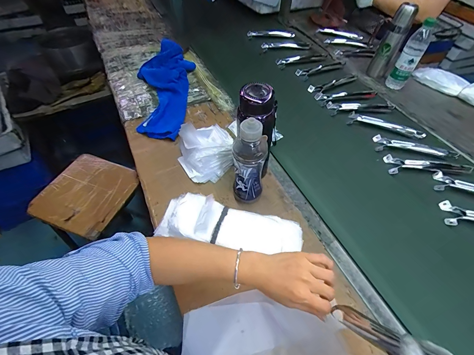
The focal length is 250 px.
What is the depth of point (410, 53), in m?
0.81
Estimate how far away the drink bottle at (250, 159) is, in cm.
51.4
